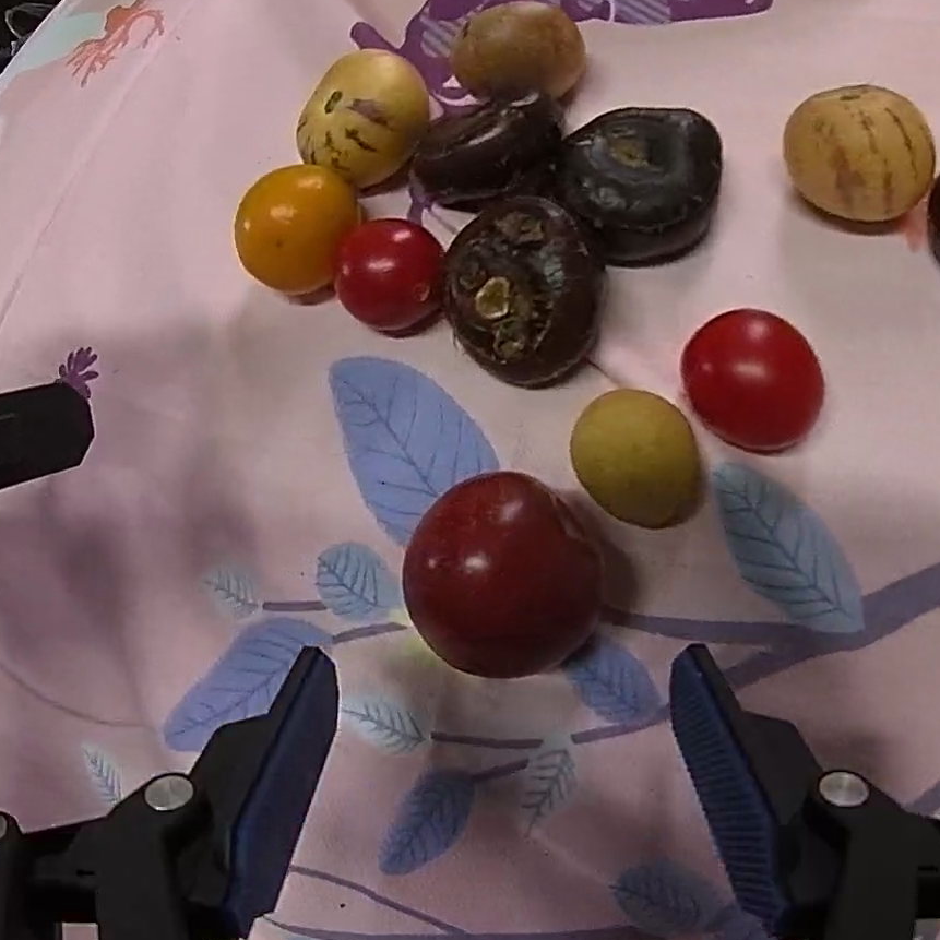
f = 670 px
### 6 centimeters wide hole, the greenish-yellow fruit seen at <634, 449> pass or not
A: Yes B: No
A

### How far is the small tan fruit seen at <858, 147> from me, looking through this camera?
A: 8 centimeters B: 13 centimeters
B

### Please report the distance between the lens and the greenish-yellow fruit seen at <634, 449>.
A: 8 centimeters B: 13 centimeters
B

